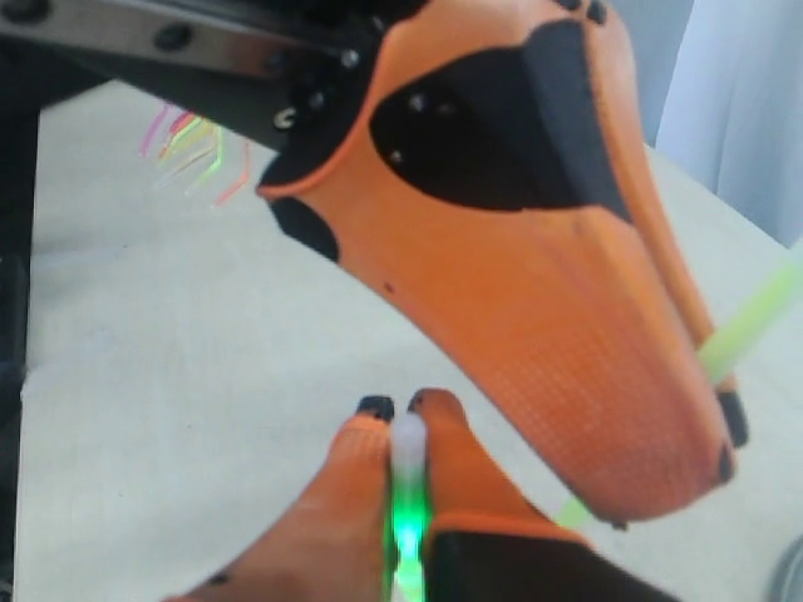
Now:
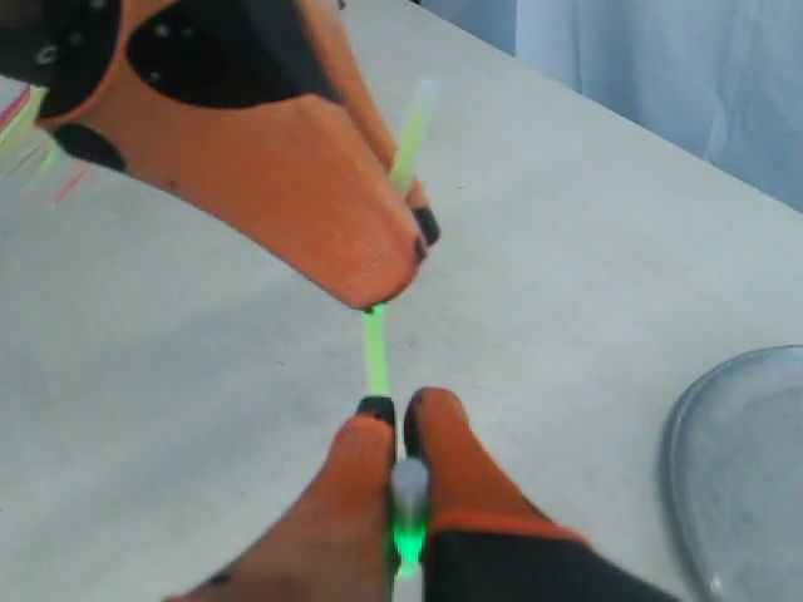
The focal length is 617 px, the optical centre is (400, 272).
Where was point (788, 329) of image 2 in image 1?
out of view
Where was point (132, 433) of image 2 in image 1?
[250, 434]
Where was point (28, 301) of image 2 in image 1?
[178, 290]
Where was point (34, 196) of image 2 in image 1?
[198, 195]
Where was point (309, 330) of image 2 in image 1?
[425, 376]
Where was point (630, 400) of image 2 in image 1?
[744, 529]
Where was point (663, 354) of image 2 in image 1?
[784, 488]
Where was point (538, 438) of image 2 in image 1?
[644, 544]
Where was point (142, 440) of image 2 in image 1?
[258, 444]
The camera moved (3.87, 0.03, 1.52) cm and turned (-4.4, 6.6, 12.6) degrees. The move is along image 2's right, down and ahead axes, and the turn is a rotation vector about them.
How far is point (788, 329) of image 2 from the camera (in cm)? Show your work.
Same point in image 1: out of view, so can't triangulate
Depth ≈ 38.9 cm
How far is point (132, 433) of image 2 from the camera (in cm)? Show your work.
Same point in image 1: (250, 434)
Lens distortion: small
Corrected for the turn = (250, 434) rotated by (4.4, -6.6, -12.6) degrees = (211, 426)
Shift in x = 211 − 132 = 79 px
Pixels from centre = 211 − 400 = -189 px
Depth = (focal length × move right − pixels from centre × move ahead) / shift = (617 × 3.87 − (-189) × 1.52) / 79 = (2387.79 − (-287.28)) / 79 = 2675.07 / 79 = 33.9 cm
